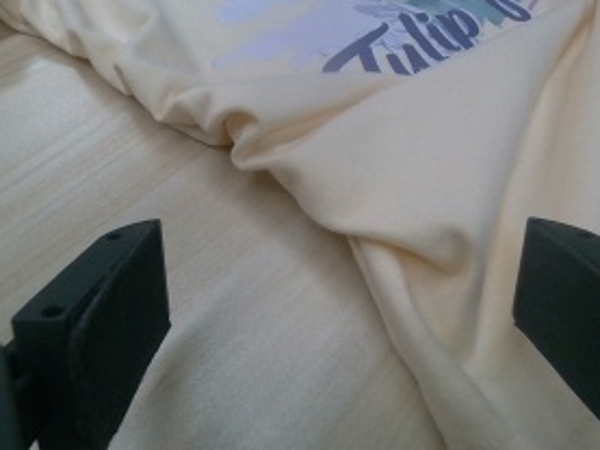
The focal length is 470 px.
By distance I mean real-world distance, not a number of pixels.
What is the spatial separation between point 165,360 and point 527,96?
0.462 feet

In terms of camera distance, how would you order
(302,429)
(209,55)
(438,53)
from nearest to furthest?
(302,429) → (209,55) → (438,53)

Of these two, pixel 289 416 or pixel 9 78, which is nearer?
pixel 289 416

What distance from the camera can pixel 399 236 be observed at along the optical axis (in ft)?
0.39

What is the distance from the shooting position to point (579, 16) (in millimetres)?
203

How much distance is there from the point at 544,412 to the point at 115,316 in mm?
101

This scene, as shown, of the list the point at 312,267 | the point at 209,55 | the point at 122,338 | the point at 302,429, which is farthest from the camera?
the point at 209,55

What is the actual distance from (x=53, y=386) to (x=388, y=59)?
0.17m

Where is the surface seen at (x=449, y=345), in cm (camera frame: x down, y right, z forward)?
(3.0, 3.7, 11.8)

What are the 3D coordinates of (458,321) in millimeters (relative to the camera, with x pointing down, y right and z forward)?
(24, 39, 118)

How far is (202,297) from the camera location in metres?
0.13

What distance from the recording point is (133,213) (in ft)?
0.46

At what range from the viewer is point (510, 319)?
108 mm

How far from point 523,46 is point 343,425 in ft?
0.49

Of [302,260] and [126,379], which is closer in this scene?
[126,379]

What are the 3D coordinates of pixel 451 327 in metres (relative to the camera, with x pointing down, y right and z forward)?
(0.026, 0.039, 0.121)

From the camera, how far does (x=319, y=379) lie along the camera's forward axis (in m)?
0.12

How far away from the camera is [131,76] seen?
15.8 cm

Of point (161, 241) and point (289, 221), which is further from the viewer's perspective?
point (289, 221)

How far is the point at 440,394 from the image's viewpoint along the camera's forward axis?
111 millimetres

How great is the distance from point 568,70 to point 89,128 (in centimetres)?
18.9

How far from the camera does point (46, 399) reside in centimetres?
6.5

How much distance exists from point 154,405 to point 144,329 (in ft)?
0.11
